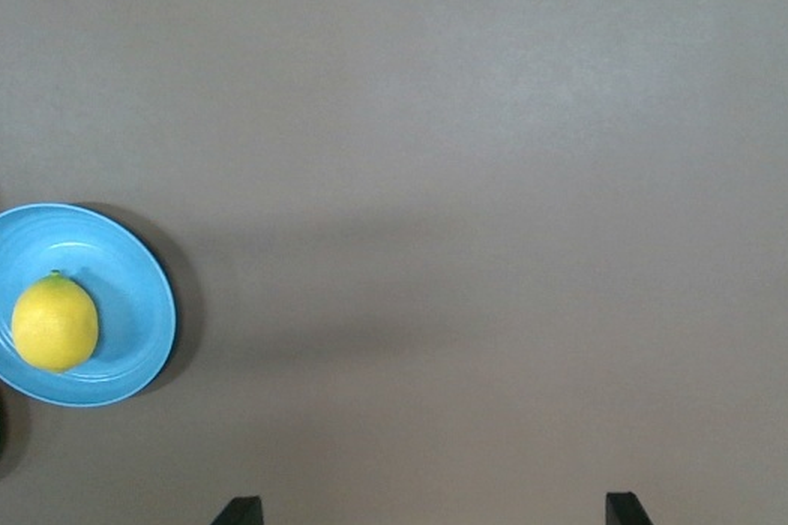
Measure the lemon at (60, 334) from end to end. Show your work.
Real size ≈ 8.0 cm
Opposite edges: (31, 286), (78, 365)
Size in the image = √((78 - 31)² + (365 - 286)²) = 92 px
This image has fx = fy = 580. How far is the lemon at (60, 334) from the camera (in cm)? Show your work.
Distance from the camera = focal length × real size / size in the image = 580 × 8.0 / 92 = 50.4 cm
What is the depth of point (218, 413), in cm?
59.5
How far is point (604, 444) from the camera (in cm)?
62.0
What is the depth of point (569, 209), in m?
0.556
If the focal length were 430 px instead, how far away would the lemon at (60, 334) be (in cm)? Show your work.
Distance from the camera = focal length × real size / size in the image = 430 × 8.0 / 92 = 37.4 cm
